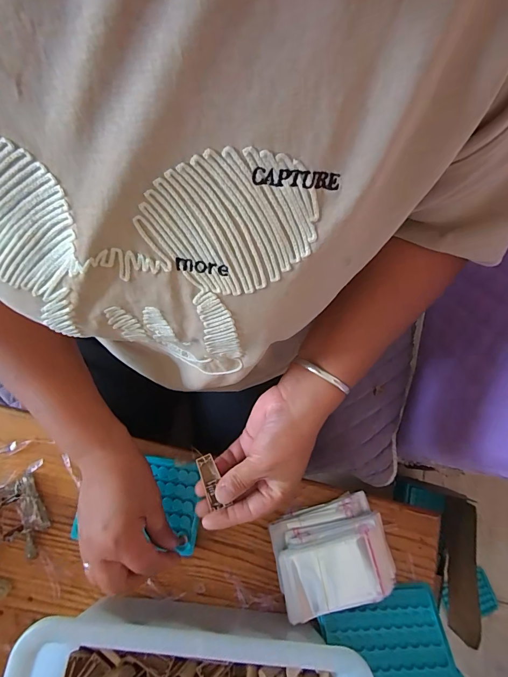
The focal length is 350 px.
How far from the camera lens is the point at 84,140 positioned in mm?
150

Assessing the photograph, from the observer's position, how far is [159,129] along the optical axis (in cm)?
14.3

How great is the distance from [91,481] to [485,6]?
15.00 inches

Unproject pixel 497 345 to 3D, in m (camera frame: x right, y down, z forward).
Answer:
(0.277, 0.008, 0.402)

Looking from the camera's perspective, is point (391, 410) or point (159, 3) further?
point (391, 410)

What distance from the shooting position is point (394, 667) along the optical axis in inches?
13.53

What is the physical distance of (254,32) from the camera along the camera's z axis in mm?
121

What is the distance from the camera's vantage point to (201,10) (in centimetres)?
11.5

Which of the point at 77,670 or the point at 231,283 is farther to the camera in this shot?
the point at 77,670

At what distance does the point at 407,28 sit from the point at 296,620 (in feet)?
1.454

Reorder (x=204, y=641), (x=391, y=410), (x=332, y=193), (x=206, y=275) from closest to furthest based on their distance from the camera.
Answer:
1. (x=332, y=193)
2. (x=206, y=275)
3. (x=204, y=641)
4. (x=391, y=410)

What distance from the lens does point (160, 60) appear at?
126 millimetres

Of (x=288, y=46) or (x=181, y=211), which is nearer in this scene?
(x=288, y=46)

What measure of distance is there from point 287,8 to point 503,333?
0.403m

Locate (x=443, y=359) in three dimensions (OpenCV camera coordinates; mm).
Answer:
(259, 28, 482)

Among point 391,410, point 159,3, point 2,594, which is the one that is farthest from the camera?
point 391,410

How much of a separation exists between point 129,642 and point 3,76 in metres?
0.406

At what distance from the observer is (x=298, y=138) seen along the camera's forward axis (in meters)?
0.146

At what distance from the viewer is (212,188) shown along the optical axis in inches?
6.47

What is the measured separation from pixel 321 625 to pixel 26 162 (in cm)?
46.4

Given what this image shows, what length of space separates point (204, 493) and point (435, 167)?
1.021ft

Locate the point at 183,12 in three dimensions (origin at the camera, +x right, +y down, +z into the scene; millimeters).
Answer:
(-23, -108, 117)

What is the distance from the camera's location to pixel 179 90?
133mm
